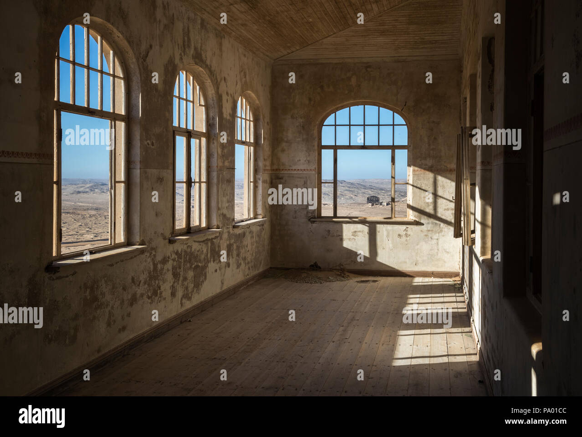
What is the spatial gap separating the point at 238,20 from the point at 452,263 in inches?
239

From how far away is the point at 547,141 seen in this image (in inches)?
93.5

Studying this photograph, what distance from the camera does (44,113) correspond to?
454 centimetres

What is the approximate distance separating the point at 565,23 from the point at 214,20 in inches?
256

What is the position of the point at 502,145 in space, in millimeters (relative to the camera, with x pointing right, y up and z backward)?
(1528, 526, -4066)

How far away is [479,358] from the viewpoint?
225 inches

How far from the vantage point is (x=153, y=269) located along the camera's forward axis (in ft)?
21.1

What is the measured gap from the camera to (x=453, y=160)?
10765 millimetres

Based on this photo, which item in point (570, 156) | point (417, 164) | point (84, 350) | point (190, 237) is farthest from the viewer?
point (417, 164)

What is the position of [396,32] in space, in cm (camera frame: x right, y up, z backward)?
(182, 320, -969)

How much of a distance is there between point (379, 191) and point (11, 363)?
8387 millimetres

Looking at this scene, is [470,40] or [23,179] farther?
[470,40]

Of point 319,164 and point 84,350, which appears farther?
point 319,164

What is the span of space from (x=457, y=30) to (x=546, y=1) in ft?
24.8

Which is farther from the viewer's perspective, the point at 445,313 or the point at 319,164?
the point at 319,164

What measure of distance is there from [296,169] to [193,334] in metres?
5.47

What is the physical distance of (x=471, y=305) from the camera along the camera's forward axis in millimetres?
7236

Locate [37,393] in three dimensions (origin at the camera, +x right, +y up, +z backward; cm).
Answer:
(-199, -137, -444)

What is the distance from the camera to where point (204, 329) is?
22.5ft

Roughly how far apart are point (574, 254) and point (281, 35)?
8248 mm

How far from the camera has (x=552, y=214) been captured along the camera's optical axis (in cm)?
229

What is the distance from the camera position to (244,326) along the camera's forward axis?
278 inches

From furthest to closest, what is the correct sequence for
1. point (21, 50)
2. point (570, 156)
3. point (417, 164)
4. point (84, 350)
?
1. point (417, 164)
2. point (84, 350)
3. point (21, 50)
4. point (570, 156)
